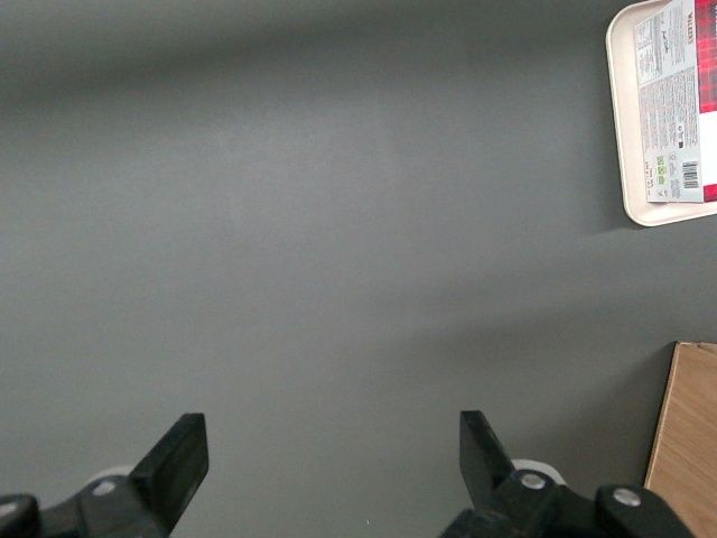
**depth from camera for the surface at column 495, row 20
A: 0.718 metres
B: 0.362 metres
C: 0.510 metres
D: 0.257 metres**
C: 0.510 metres

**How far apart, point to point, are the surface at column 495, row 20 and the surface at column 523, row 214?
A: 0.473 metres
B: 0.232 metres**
B: 0.232 metres

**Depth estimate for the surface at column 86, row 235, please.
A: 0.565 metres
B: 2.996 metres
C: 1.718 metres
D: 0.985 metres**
A: 0.565 metres

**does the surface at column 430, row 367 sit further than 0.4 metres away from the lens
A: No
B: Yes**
B: Yes

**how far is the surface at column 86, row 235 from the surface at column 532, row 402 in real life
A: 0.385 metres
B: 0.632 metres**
B: 0.632 metres

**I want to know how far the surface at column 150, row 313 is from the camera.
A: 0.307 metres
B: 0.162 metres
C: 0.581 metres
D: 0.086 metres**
C: 0.581 metres

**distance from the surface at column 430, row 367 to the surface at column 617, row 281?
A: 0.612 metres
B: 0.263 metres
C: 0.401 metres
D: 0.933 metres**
B: 0.263 metres

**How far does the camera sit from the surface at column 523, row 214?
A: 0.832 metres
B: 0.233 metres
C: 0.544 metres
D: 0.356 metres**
C: 0.544 metres

